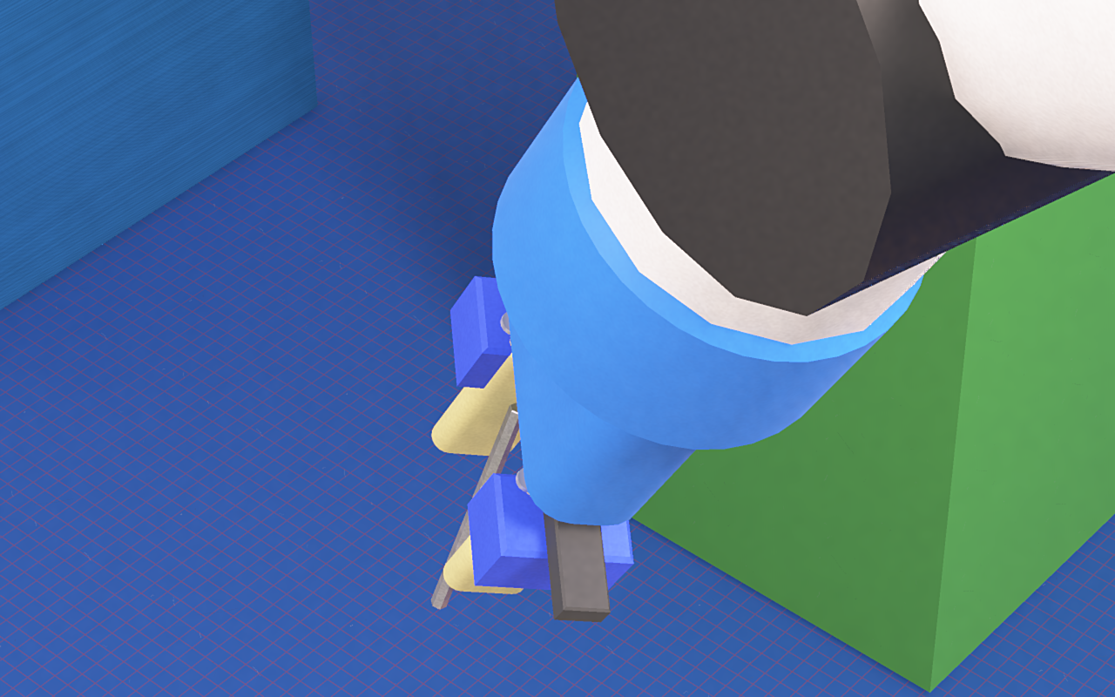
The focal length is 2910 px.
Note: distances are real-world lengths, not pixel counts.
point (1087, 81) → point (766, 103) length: 6.2 cm.
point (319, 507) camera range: 202.0 cm.
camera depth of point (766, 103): 41.2 cm.
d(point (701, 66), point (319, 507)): 161.5 cm.
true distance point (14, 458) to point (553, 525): 155.3 cm.
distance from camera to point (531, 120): 235.9 cm.
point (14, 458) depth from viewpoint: 206.2 cm.
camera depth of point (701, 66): 42.4 cm.
